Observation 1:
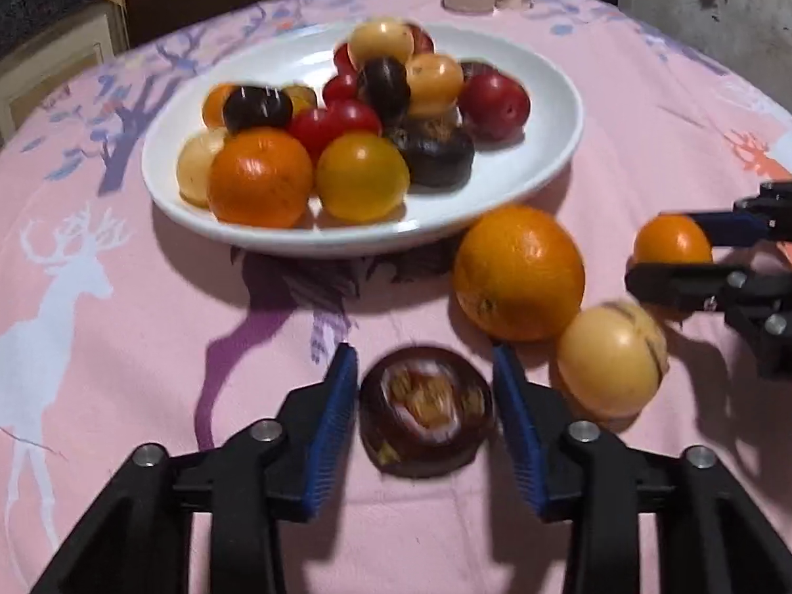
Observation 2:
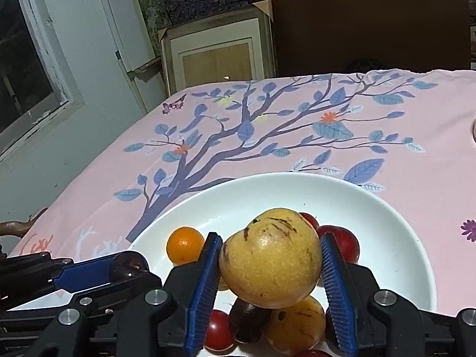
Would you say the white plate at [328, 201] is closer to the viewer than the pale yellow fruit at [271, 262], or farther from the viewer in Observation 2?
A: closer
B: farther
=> B
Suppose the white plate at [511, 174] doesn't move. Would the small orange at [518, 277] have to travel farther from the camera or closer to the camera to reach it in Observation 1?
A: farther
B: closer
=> A
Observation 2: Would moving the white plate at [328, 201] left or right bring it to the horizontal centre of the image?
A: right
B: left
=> B
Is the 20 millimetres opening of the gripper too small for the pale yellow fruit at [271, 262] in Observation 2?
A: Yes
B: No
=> A
